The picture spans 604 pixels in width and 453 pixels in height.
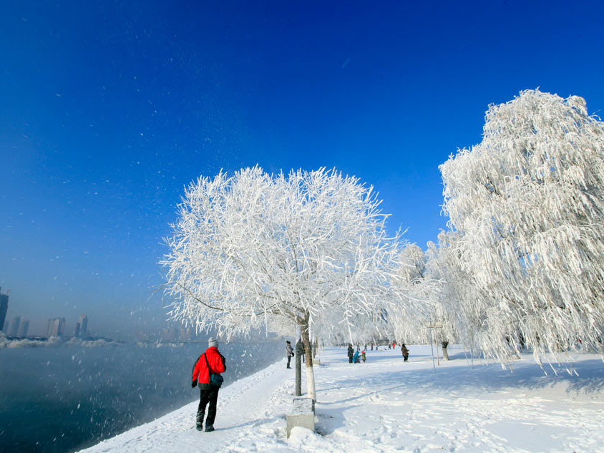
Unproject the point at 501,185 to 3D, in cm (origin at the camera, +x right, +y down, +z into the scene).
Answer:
(640, -131, 975)

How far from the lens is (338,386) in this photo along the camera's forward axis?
12.8 m

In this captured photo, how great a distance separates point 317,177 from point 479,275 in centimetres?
562

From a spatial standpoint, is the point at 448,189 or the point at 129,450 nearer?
the point at 129,450

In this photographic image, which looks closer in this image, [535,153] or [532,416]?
[532,416]

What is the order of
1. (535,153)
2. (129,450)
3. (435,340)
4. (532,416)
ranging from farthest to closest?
(435,340) > (535,153) > (532,416) > (129,450)

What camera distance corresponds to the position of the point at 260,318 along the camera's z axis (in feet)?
29.2

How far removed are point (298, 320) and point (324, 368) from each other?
576 inches

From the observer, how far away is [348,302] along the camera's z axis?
7737 mm

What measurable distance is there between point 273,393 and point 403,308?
644 cm

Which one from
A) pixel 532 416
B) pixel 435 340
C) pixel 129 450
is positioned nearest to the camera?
pixel 129 450

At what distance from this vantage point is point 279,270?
7701mm

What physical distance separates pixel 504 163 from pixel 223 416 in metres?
11.3

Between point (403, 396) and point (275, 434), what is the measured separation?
5.94 m

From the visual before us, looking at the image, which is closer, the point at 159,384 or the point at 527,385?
the point at 527,385

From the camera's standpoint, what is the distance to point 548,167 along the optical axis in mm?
8638

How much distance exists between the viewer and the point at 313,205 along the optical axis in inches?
348

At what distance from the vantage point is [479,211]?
960 cm

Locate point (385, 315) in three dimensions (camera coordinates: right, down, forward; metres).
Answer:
(2.59, 2.79, 9.44)

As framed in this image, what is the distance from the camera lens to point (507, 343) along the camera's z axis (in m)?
9.38

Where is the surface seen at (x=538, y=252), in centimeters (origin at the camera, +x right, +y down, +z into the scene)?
(633, 71, 813)

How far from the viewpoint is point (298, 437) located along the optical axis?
578 centimetres

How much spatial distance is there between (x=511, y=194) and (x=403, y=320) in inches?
544
